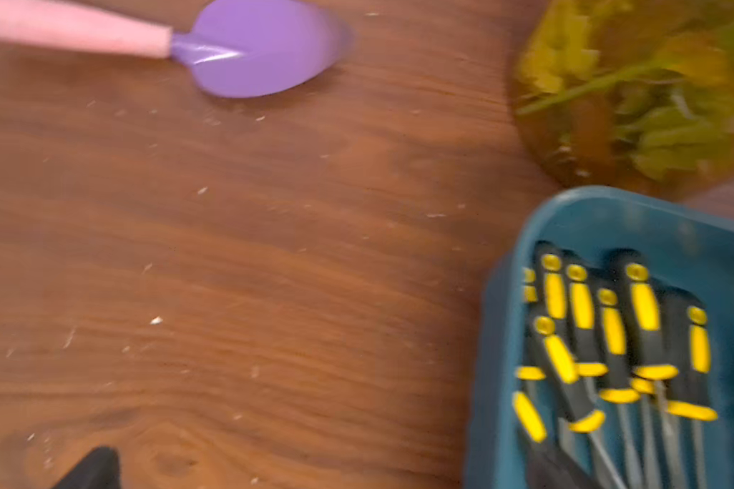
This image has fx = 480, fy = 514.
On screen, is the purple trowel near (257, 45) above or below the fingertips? Above.
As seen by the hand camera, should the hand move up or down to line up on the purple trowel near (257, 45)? Up.
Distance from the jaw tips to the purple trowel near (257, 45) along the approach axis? 0.251 metres.
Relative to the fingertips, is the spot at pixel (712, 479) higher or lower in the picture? Lower.
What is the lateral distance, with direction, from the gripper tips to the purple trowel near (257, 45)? 0.039 metres left.
